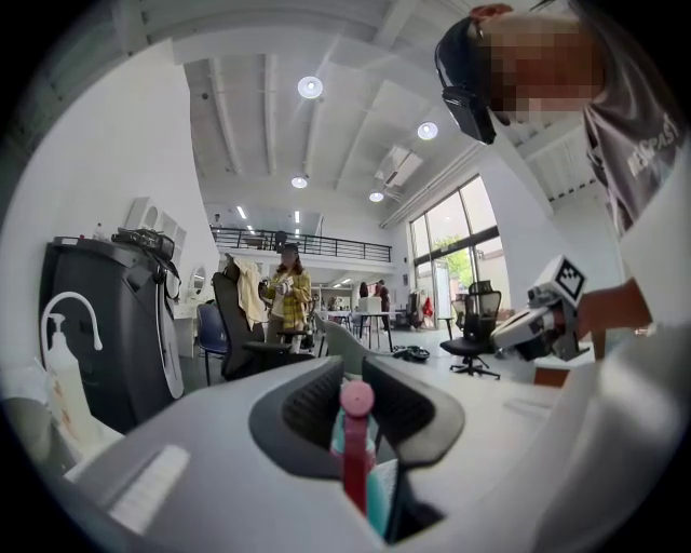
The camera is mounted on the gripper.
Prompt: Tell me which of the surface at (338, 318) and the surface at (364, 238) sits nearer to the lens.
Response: the surface at (338, 318)

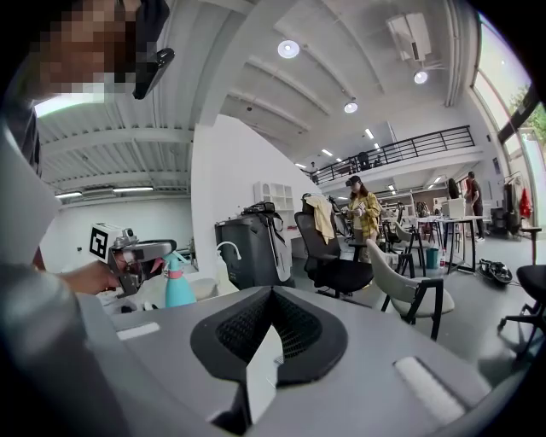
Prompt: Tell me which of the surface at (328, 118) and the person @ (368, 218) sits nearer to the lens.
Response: the person @ (368, 218)

